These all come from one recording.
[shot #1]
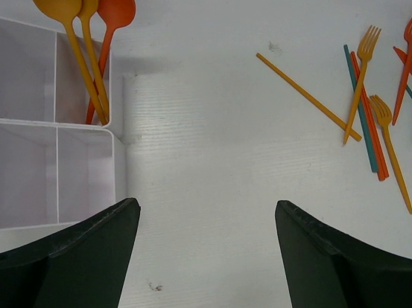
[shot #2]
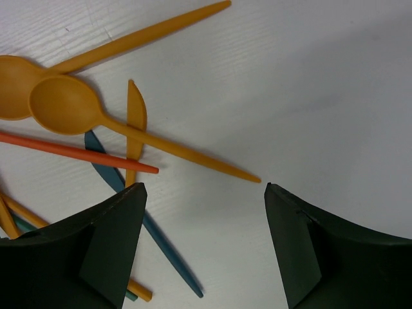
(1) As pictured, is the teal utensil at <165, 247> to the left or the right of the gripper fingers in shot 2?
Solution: left
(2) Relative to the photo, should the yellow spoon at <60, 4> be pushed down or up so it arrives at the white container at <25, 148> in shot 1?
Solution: down
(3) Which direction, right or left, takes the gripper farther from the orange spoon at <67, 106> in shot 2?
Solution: right
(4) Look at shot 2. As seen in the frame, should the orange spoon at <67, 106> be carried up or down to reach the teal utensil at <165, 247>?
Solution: down
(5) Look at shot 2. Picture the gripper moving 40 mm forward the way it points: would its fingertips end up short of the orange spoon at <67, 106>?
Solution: yes
